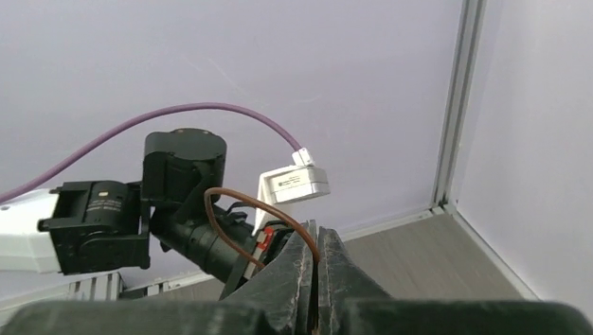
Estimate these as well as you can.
(1) distance from camera to the point at (500, 234) in millimetres? Leave out the unit.
Solution: 781
(2) what is distance of the point at (465, 196) to the camera
I need it in millimetres. Leave out the unit.
Solution: 874
(3) Based on this photo, what's the distance between the point at (228, 327) and the point at (247, 33) in millimetres? Leave out the unit.
Solution: 657
(4) What distance separates the point at (537, 92) from the camera in millimetres? Leave out the unit.
Solution: 625
(5) Checking: how far is the point at (574, 244) from my camera right now in millimetres? Leave out the unit.
Solution: 607
(6) Depth-wise, which is further back, the point at (228, 327) or the point at (129, 167)?
Solution: point at (129, 167)
